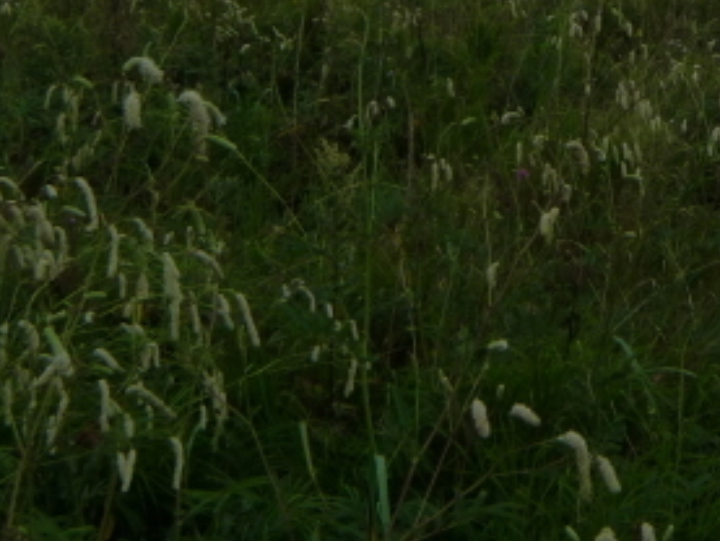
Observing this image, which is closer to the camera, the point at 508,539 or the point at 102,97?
the point at 508,539

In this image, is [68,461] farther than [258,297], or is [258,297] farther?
[258,297]

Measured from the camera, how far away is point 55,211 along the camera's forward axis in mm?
4089

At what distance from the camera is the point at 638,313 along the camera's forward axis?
3.66 m

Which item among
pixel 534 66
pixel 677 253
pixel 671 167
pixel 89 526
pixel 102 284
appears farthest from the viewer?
pixel 534 66

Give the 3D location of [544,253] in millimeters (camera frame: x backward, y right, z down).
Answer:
(-3998, 529, -48)

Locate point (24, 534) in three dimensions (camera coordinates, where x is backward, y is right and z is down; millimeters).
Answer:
(-2563, -573, 456)

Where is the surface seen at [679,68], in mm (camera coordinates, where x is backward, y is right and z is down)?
(-5420, 1263, -800)

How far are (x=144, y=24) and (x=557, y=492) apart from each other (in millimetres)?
3909

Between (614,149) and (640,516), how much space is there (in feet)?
7.04

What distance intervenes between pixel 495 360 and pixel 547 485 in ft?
1.28

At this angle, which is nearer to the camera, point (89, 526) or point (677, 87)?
point (89, 526)

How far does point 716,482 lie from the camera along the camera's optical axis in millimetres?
2810

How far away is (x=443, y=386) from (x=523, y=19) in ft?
15.3

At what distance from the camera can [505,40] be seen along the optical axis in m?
6.79

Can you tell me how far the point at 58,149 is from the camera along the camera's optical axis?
478cm

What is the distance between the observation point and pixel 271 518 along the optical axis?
108 inches

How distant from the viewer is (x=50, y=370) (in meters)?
2.18

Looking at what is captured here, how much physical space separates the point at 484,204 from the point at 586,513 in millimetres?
1257

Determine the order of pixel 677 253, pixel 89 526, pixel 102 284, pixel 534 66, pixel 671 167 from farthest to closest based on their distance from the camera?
pixel 534 66 > pixel 671 167 > pixel 677 253 > pixel 102 284 > pixel 89 526

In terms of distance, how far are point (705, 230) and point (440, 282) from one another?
1.17m

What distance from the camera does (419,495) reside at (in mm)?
2929

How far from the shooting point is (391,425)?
2.99 m
